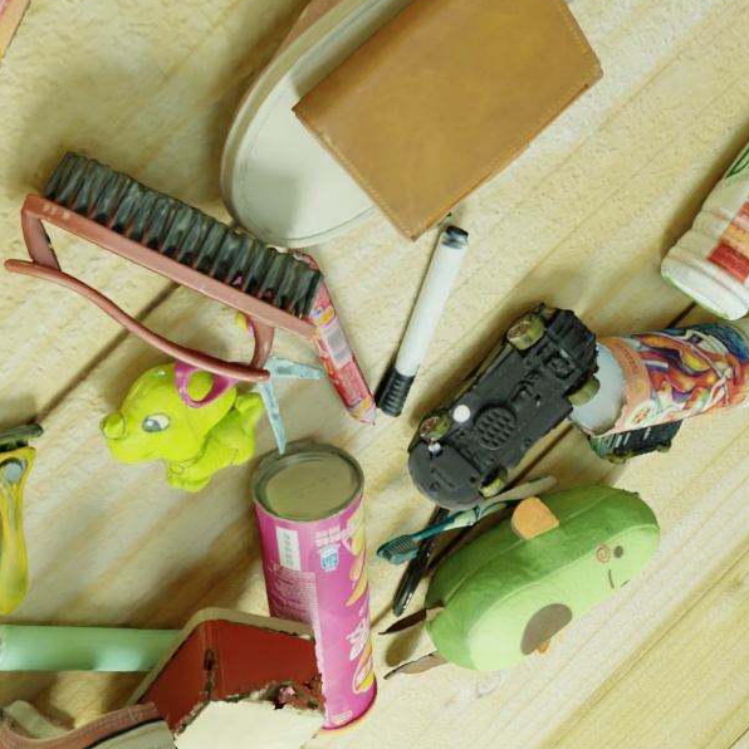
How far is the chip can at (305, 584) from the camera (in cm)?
75.5
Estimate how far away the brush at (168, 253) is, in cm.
55.1
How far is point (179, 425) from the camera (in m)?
0.630
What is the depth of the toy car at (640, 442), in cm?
88.4
